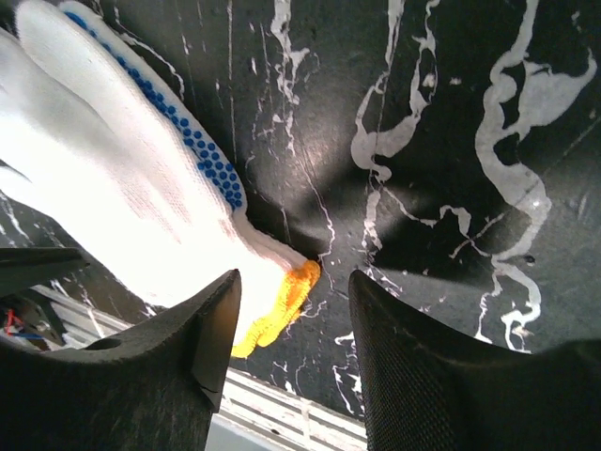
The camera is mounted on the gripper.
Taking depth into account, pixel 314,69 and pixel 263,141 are 0.036 meters apart.
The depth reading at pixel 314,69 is 0.120 meters.
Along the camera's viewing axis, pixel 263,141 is 0.145 meters out.
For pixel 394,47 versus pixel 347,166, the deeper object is pixel 347,166.
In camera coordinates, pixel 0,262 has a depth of 0.128 meters.
